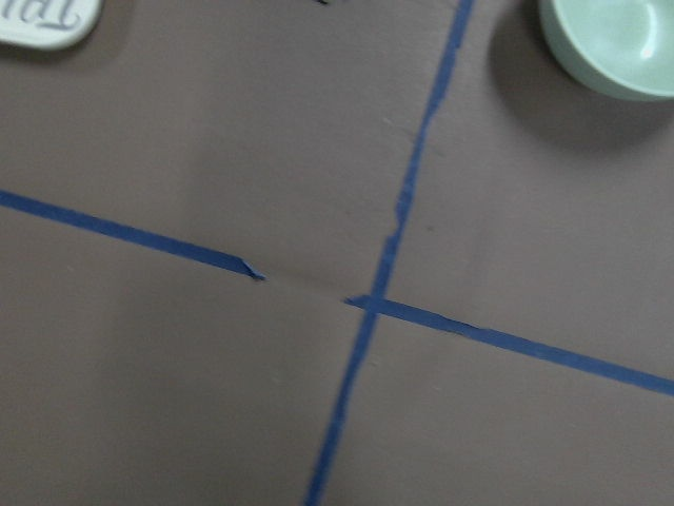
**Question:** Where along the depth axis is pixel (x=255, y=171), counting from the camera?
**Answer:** About 12.5 inches.

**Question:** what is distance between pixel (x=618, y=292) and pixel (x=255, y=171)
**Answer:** About 9.9 inches.

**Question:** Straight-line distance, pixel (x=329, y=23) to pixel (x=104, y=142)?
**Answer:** About 6.5 inches.

